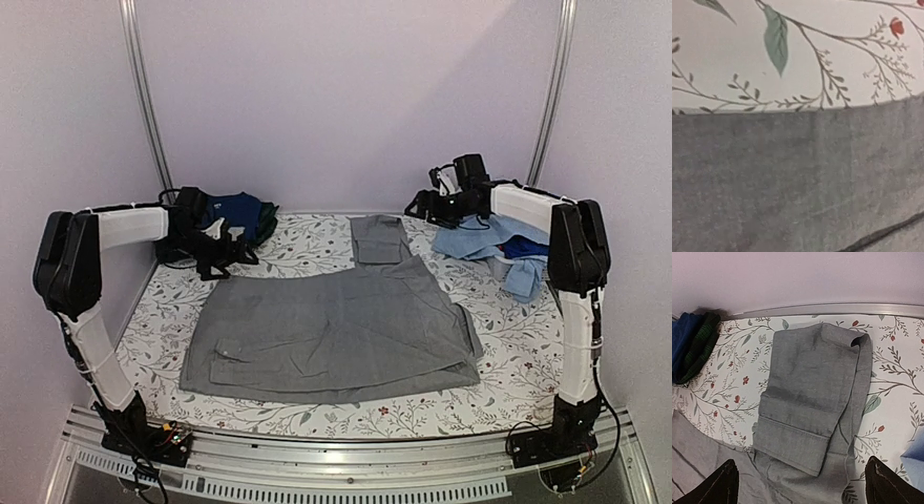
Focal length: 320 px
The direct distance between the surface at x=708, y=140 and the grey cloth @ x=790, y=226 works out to 2.8 inches.
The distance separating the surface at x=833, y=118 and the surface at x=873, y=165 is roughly 1.8 inches.
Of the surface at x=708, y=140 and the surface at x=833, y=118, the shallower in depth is the surface at x=708, y=140.
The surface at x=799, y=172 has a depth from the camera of 7.3 inches.
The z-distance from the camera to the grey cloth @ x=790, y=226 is 7.2 inches.
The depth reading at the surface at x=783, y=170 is 7.1 inches.
